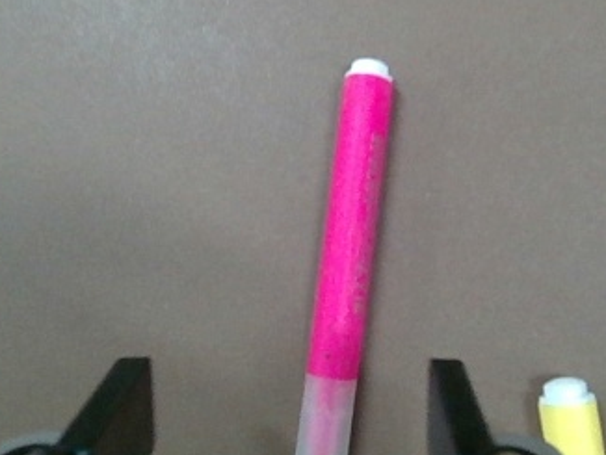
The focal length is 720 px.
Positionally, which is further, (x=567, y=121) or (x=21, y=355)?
(x=21, y=355)

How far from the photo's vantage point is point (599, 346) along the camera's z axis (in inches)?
8.22

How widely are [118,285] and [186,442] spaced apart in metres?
0.054

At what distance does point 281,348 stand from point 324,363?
0.018 m

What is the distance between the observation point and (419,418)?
217 millimetres

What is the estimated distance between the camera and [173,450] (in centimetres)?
23.0

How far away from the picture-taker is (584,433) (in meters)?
0.198

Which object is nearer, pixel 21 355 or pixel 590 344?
pixel 590 344

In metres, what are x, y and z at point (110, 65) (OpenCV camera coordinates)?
(-0.067, -0.056, 0.249)

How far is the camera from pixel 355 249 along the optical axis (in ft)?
0.708

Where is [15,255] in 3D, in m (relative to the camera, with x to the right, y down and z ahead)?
(-0.096, 0.009, 0.248)

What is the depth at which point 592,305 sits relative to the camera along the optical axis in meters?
0.210

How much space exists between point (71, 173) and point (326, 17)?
0.331 ft

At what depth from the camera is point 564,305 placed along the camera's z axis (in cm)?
21.2

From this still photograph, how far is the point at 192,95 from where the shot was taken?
24.2 cm

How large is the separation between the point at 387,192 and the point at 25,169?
125 mm

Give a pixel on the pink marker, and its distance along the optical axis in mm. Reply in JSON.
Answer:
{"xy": [348, 281], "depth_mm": 215}
